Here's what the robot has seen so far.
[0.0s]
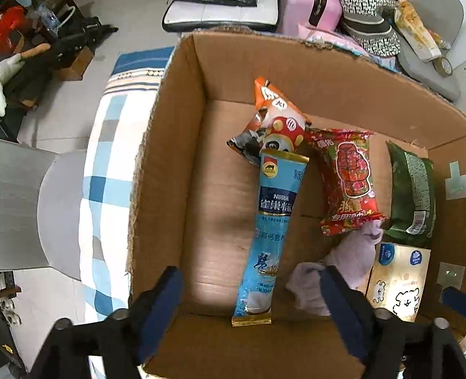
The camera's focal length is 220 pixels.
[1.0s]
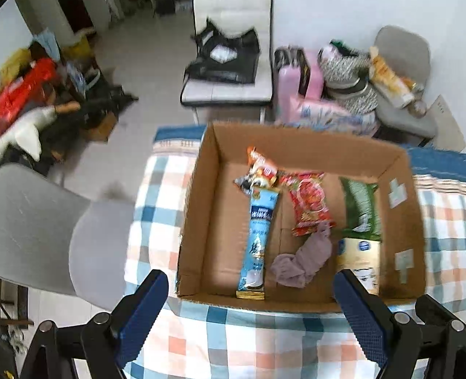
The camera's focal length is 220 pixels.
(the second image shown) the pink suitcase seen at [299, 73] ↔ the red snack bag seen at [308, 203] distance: 33 in
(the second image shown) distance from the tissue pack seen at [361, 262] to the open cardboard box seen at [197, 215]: 10 in
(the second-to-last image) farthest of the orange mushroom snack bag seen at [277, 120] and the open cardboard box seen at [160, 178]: The orange mushroom snack bag
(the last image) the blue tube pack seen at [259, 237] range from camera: 12 in
